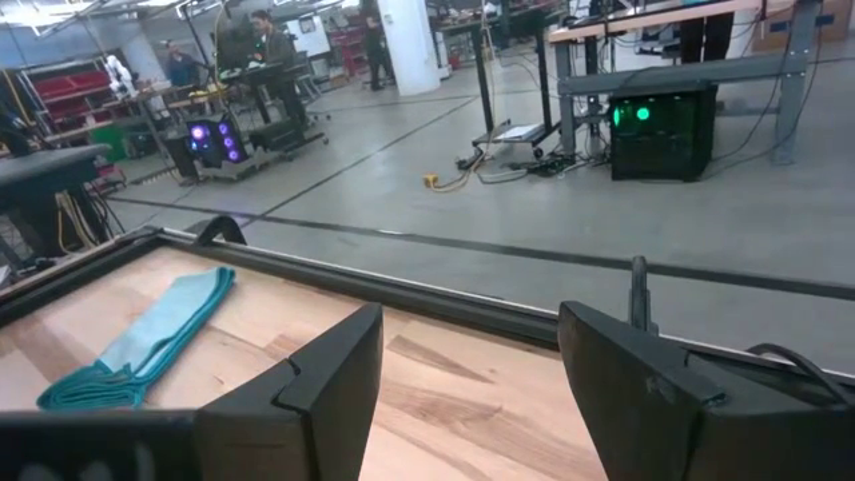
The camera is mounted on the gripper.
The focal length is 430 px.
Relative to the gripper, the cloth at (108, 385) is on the left.
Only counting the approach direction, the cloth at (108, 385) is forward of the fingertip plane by 21.6 centimeters.
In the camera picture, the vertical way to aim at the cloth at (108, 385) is down.
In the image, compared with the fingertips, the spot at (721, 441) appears lower.
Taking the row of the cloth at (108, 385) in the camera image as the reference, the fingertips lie above it.
